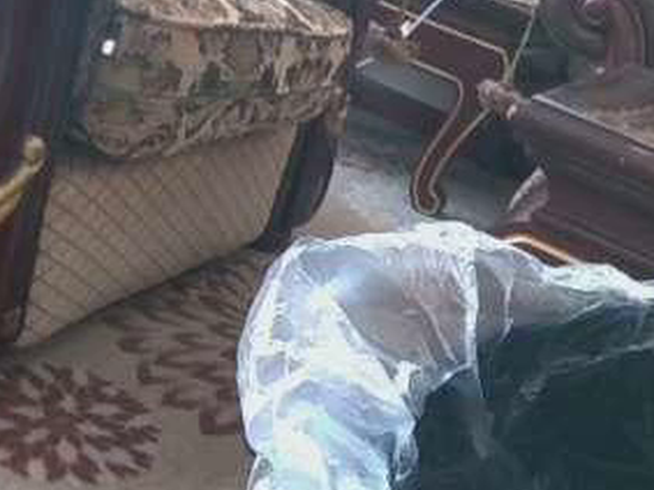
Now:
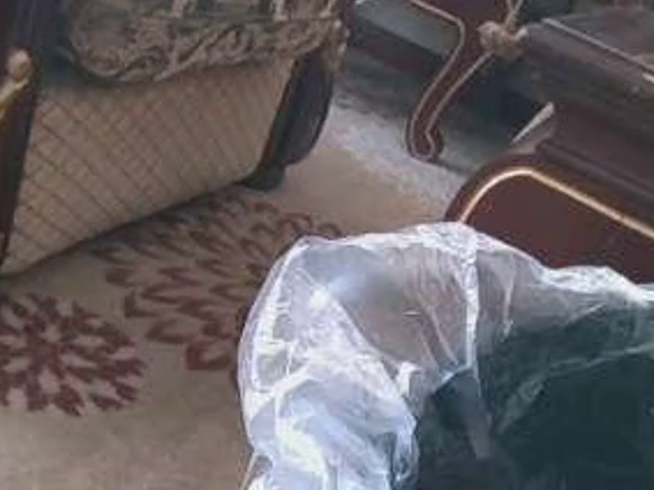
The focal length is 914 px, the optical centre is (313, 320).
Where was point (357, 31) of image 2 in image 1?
[359, 92]
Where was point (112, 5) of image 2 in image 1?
[121, 89]
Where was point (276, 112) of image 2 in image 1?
[281, 176]
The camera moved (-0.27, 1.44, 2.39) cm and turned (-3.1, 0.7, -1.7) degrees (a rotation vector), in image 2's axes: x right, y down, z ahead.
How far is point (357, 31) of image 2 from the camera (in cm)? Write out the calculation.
Same point in image 1: (359, 92)
Lens distortion: small
Without the rotation = (359, 92) rotated by (3.1, -0.7, 1.7) degrees = (356, 40)
Shift in y = 40 - 31 = 9 px, too small to triangulate
Estimated depth ≈ 273.7 cm
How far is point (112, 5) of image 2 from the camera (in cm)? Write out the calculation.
Same point in image 1: (121, 89)
Lens distortion: small
Without the rotation = (121, 89) rotated by (3.1, -0.7, 1.7) degrees = (114, 29)
Shift in y = 29 - 5 = 24 px
Pixels from centre = 29 - 320 = -291 px
Depth = (focal length · move down - pixels from centre · move ahead) / shift = (914 · 1.44 - (-291) · 2.39) / 24 = (1316.16 - (-695.49)) / 24 = 2011.65 / 24 = 83.8 cm
